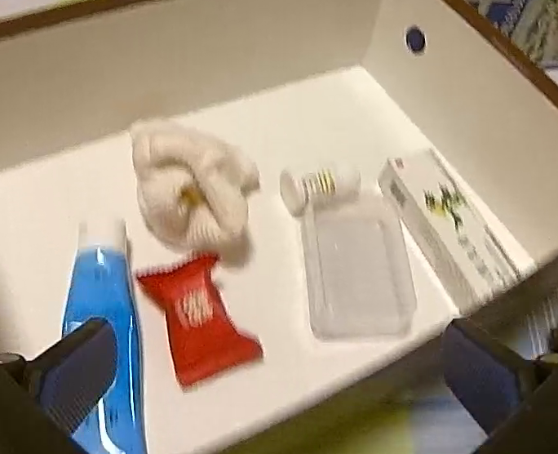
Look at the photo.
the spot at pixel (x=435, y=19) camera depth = 40.3 centimeters
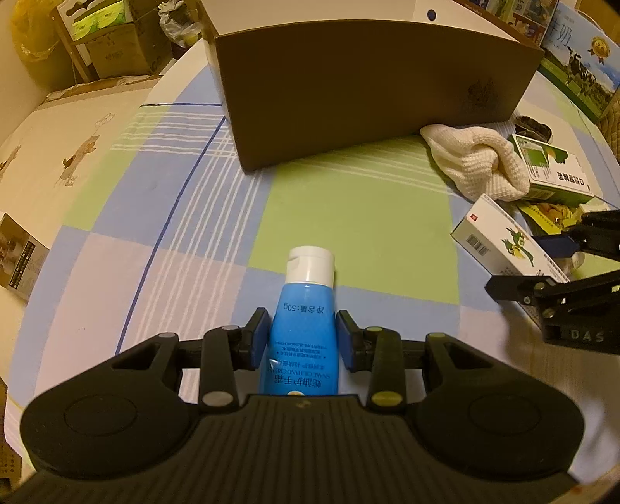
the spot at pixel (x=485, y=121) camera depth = 27.3 centimeters
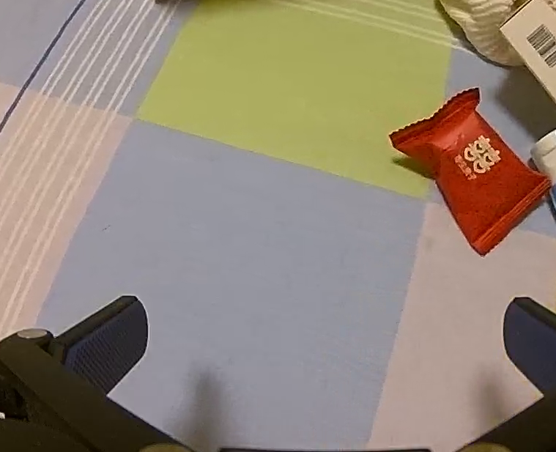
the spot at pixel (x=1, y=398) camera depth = 8.7 centimeters
